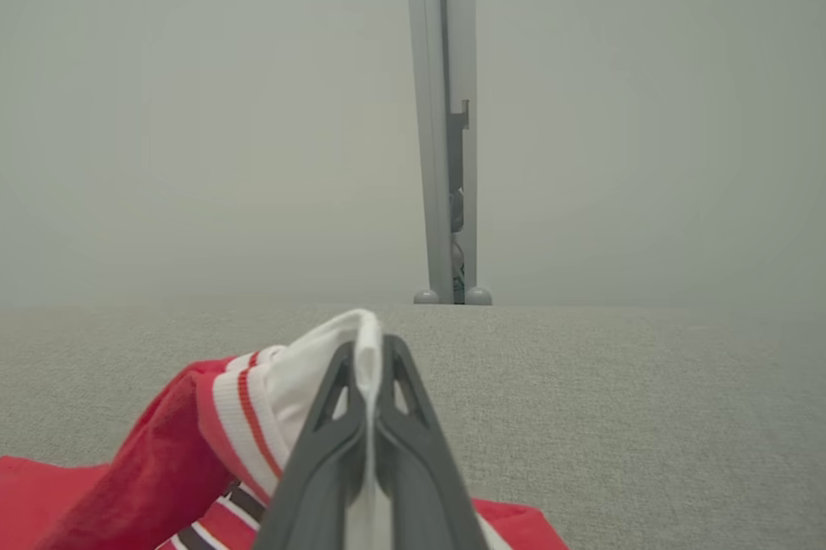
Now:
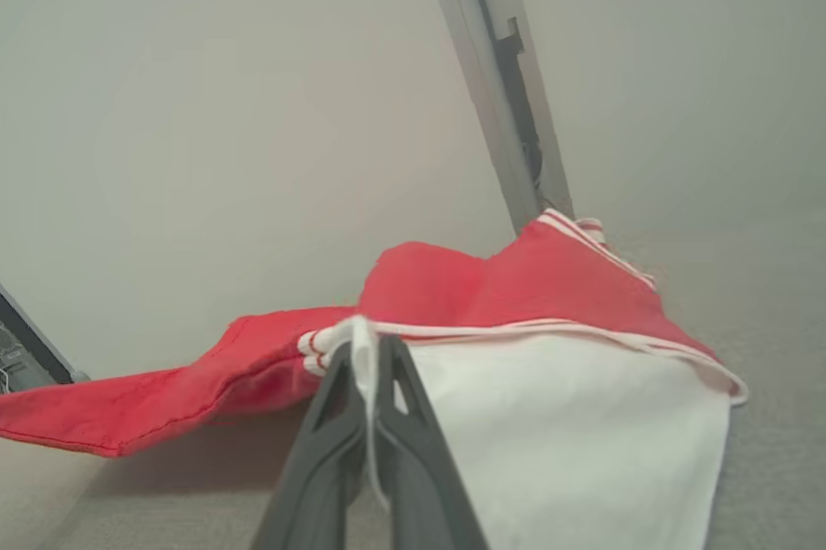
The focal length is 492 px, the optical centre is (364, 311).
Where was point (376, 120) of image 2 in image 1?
[337, 142]
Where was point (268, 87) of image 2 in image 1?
[249, 83]
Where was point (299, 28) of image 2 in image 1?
[291, 44]
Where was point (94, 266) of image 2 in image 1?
[18, 192]
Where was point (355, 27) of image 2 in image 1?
[340, 61]
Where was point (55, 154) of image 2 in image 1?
[10, 73]
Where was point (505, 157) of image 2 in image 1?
[434, 204]
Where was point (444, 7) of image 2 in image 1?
[417, 72]
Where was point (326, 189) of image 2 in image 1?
[277, 186]
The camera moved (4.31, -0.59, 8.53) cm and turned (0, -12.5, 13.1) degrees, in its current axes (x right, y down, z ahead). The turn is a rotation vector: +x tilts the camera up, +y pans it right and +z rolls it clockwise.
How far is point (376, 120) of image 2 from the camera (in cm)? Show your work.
Same point in image 1: (337, 142)
Lens distortion: small
Corrected for the turn = (337, 142) rotated by (0, 12.5, -13.1) degrees = (406, 140)
Shift in x = 406 - 376 = 30 px
Pixels from centre = 406 - 364 = 42 px
Depth = (focal length * move right - pixels from centre * move ahead) / shift = (492 * 4.31 - 42 * 8.53) / 30 = (2120.52 - 358.26) / 30 = 1762.26 / 30 = 58.7 cm
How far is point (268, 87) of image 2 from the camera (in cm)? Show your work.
Same point in image 1: (249, 83)
Lens distortion: small
Corrected for the turn = (249, 83) rotated by (0, 12.5, -13.1) degrees = (311, 110)
Shift in x = 311 - 268 = 43 px
Pixels from centre = 311 - 364 = -53 px
Depth = (focal length * move right - pixels from centre * move ahead) / shift = (492 * 4.31 - (-53) * 8.53) / 43 = (2120.52 - (-452.09)) / 43 = 2572.61 / 43 = 59.8 cm
